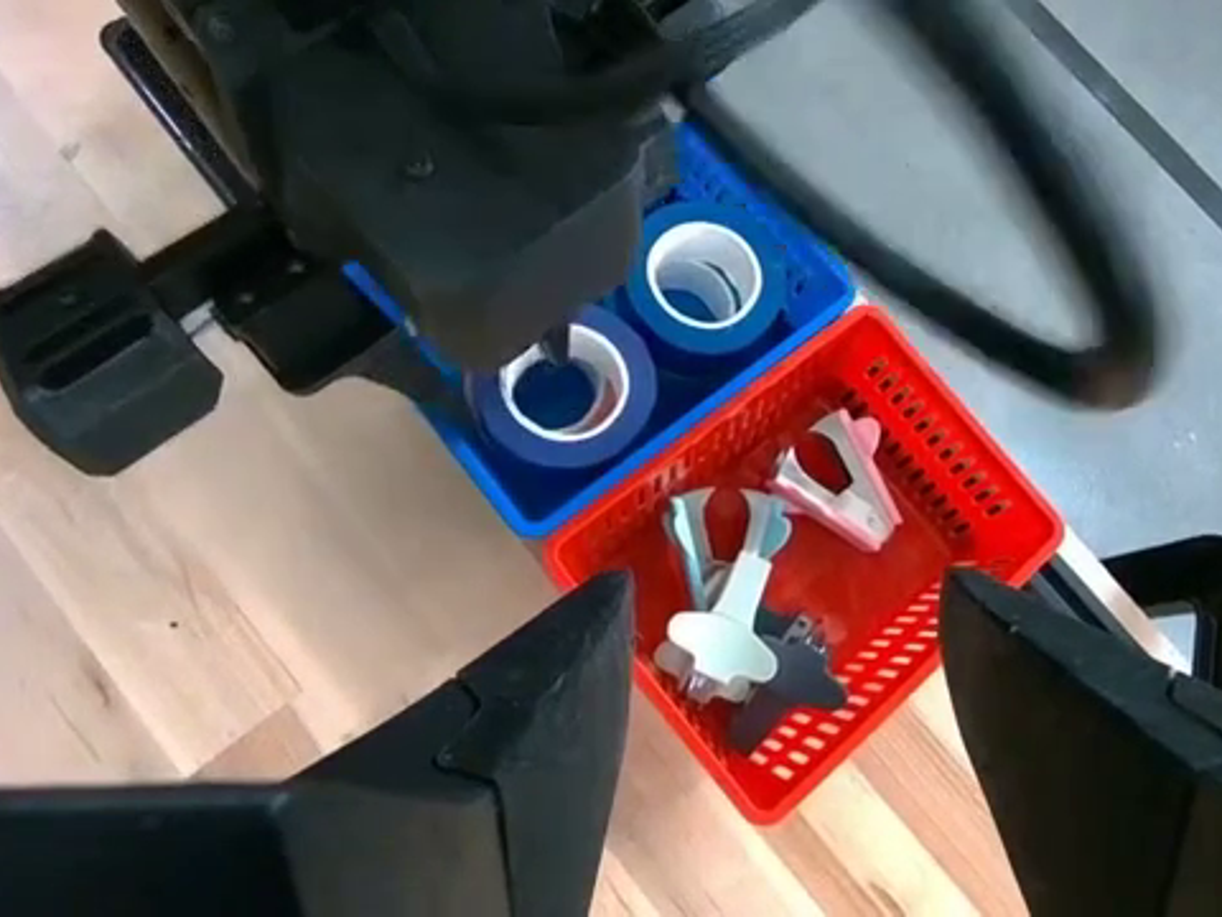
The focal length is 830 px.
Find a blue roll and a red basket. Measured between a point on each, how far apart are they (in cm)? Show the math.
Blue roll: at (701, 291), depth ≈ 31.8 cm
Red basket: at (978, 520), depth ≈ 32.0 cm
Difference across the image ≈ 13.9 cm
Depth difference = 32.0 − 31.8 = 0.2 cm
Straight-line distance = √(difference across the image² + depth difference²) = √(13.9² + 0.2²) = 13.9 cm
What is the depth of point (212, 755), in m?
0.27
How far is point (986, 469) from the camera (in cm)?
30.5
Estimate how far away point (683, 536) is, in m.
0.30
